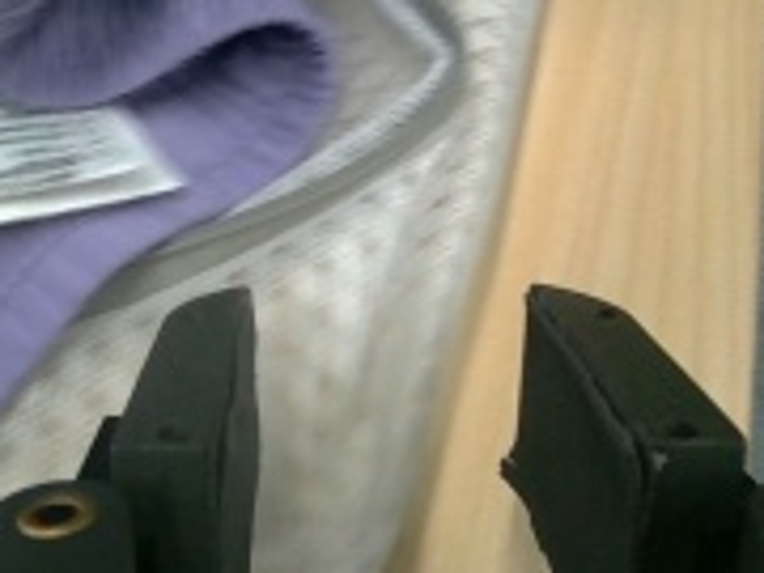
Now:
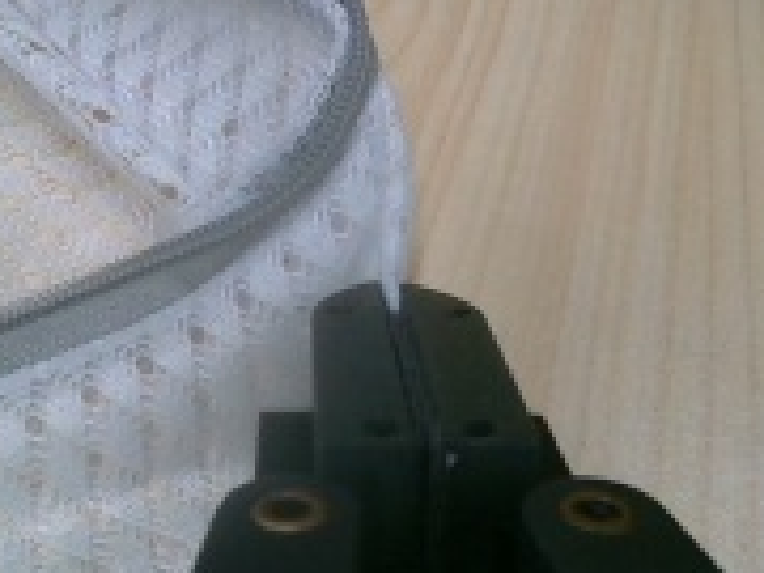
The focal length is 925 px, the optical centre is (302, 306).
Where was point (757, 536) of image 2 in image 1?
hidden
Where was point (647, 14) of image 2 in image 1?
[622, 61]
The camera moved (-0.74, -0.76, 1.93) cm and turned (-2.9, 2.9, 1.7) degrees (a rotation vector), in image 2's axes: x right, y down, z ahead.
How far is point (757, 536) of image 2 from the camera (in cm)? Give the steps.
Same point in image 1: hidden, so can't triangulate
Estimated depth ≈ 11.5 cm
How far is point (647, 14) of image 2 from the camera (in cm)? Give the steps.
Same point in image 1: (622, 61)
Lens distortion: small
With the camera's turn undone = (622, 61) rotated by (2.9, -2.9, -1.7) degrees = (567, 6)
Disparity in x = 567 - 647 = -80 px
Pixels from centre = 567 - 302 = 265 px
Depth = (focal length * move right - pixels from centre * move ahead) / disparity = (925 * (-0.74) - 265 * 1.93) / (-80) = (-684.5 - 511.45) / (-80) = -1195.95 / (-80) = 14.9 cm
